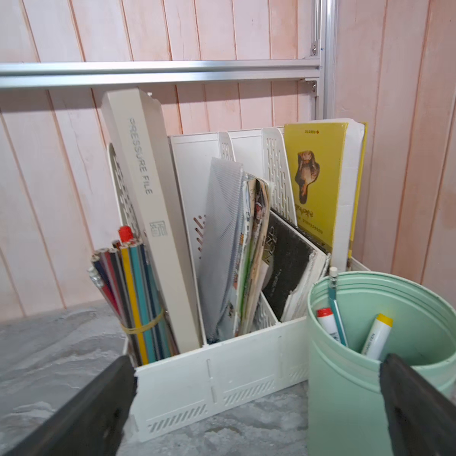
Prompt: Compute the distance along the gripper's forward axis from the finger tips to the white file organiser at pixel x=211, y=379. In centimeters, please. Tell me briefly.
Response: Still 11cm.

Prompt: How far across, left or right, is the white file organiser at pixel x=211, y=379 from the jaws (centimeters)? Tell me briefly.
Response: Close to 5cm left.

